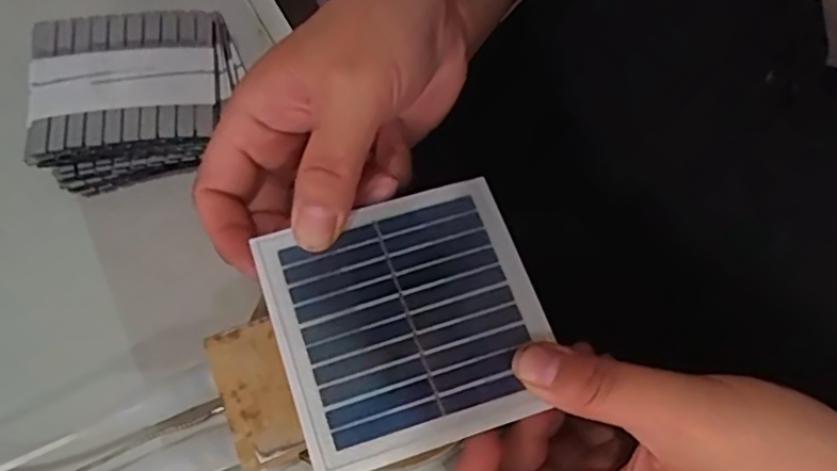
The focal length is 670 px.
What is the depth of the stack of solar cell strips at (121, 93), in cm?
32.2
